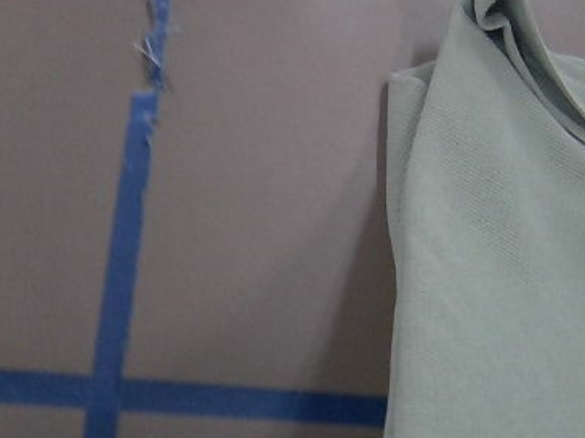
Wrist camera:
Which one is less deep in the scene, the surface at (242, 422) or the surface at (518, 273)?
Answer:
the surface at (242, 422)
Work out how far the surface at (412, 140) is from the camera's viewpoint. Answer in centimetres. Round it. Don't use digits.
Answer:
thirty-one centimetres
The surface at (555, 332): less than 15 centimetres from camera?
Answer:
no
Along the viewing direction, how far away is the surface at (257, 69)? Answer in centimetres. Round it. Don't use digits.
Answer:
thirty-one centimetres
